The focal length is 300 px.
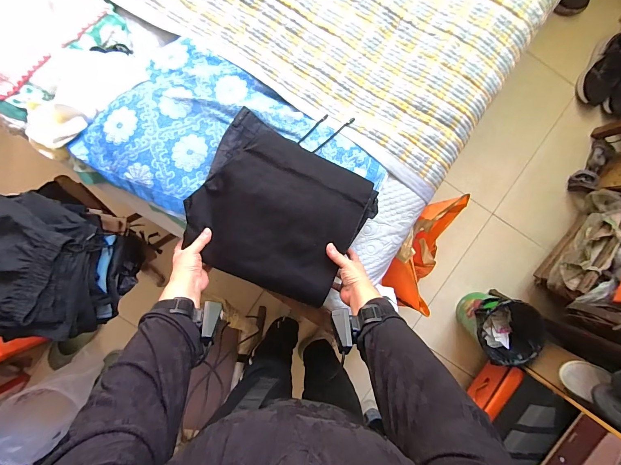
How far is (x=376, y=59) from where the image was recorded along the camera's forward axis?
2.438ft

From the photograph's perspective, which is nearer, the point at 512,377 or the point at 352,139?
the point at 352,139

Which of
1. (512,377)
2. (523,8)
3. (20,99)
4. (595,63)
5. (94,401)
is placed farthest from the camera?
(595,63)

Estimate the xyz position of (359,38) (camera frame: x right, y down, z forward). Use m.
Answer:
(0.121, -0.474, 0.739)

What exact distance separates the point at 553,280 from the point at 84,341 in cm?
182.5

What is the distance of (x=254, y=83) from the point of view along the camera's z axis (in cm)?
72.1

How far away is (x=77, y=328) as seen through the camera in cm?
72.3

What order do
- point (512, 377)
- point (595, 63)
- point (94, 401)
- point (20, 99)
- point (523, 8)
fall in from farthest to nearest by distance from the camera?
point (595, 63) > point (512, 377) > point (523, 8) > point (20, 99) > point (94, 401)

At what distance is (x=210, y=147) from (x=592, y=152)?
1472 millimetres

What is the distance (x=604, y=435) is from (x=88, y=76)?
1457mm

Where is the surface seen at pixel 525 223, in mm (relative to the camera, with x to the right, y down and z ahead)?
(880, -38, 1220)

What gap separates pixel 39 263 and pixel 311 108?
0.69m

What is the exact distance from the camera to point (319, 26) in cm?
74.0

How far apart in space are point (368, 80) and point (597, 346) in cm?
108.7

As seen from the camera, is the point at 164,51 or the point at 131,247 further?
the point at 131,247

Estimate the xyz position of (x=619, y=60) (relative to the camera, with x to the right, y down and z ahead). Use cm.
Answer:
(120.6, -67.3, 116.3)

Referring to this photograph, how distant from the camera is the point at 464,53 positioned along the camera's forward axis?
0.72 m

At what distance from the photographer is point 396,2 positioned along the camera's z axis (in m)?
0.73

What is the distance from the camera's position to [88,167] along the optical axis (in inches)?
26.21

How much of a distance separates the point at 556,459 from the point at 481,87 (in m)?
0.97

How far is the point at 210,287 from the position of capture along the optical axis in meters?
1.20

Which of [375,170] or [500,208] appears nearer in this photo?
[375,170]

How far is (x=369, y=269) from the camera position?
74.9 centimetres
